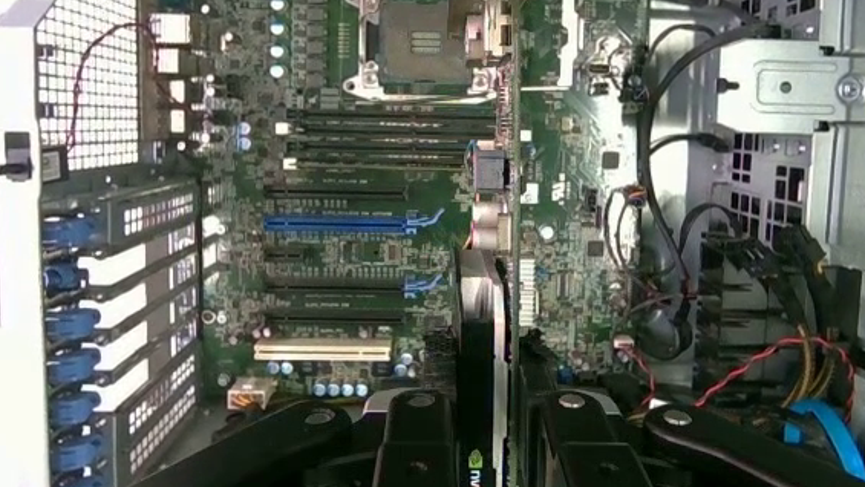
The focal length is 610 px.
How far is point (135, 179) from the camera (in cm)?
33.1
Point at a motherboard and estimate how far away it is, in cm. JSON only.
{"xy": [345, 132], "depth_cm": 38.0}
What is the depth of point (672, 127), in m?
0.400
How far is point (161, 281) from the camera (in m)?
0.334
